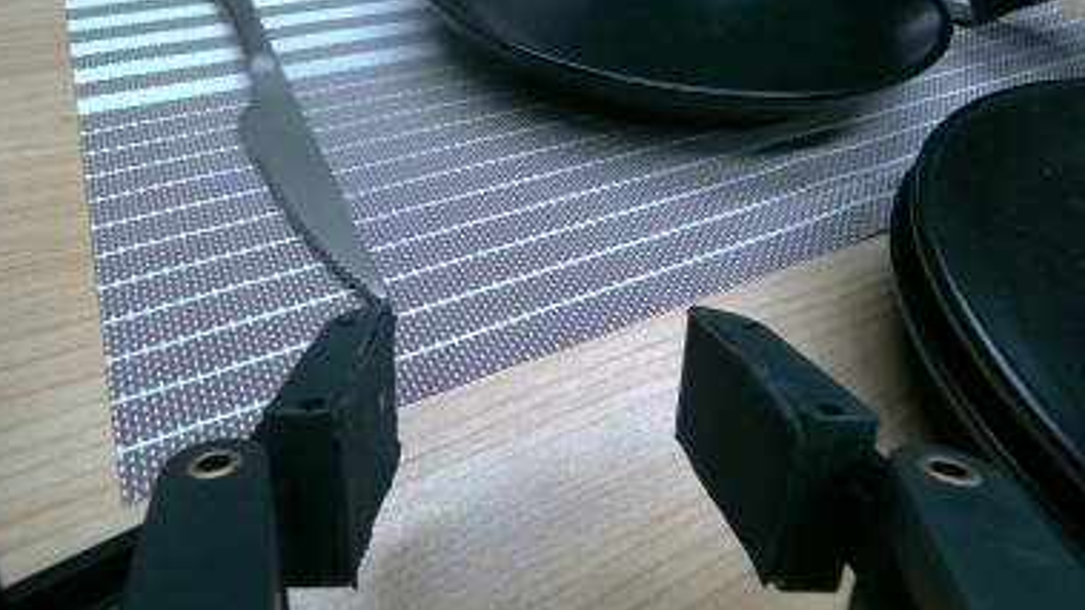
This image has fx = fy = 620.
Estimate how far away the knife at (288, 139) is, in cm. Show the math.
True span ≈ 2.1 cm
Edge pixels: (251, 157), (310, 129)
Apparent span = √((310 - 251)² + (157 - 129)²) = 65 px
Distance from the camera = focal length × true span / apparent span = 620 × 2.1 / 65 = 20.0 cm
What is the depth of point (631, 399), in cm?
14.2
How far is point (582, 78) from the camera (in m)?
0.192
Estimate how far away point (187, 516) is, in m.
0.060
